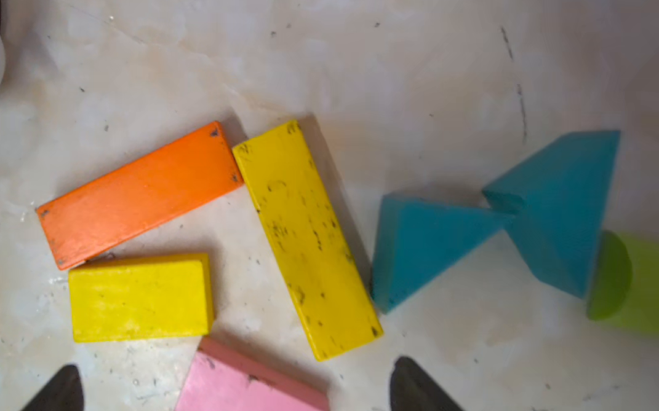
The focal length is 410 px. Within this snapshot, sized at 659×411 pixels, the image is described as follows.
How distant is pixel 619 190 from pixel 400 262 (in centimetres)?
10.4

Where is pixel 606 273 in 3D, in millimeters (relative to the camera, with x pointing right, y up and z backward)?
(106, -24, -202)

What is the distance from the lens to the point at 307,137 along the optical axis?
0.187 meters

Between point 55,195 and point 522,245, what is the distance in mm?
206

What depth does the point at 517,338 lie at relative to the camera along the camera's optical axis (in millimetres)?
206

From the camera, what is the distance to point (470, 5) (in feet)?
0.631

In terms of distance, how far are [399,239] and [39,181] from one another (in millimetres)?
162

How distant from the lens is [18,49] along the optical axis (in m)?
0.165

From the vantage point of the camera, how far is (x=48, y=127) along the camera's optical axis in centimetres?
17.0

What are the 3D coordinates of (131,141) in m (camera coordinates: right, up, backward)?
(-0.092, 0.027, -0.176)

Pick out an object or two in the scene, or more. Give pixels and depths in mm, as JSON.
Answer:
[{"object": "orange bar", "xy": [143, 196], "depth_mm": 166}, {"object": "pink block", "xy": [251, 405], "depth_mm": 177}, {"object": "lime-green stub", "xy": [653, 285], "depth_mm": 193}, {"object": "long yellow bar", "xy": [308, 239], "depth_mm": 176}, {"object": "short yellow bar", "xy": [143, 297], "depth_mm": 167}]

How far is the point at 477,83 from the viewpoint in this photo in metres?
0.195

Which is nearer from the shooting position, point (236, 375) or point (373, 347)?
point (236, 375)

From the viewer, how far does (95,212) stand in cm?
16.4

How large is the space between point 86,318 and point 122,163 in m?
0.066

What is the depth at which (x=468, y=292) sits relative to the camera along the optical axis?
0.201 m
